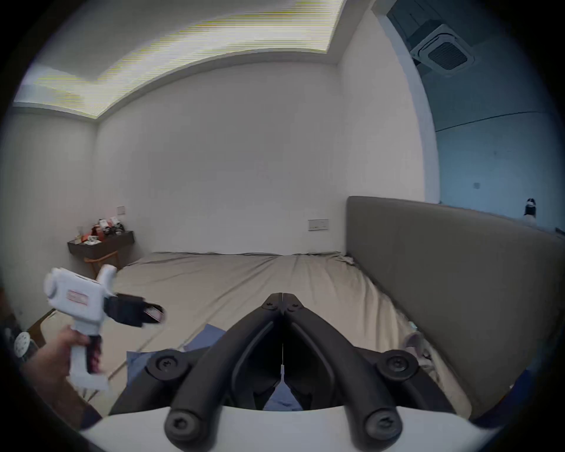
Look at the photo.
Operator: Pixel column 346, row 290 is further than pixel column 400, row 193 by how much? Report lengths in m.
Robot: 0.13 m.
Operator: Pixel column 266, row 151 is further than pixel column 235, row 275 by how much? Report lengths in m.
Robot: 0.23 m.
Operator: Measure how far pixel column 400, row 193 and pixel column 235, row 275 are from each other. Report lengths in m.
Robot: 1.12 m.
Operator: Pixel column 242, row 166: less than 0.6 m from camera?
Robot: No.
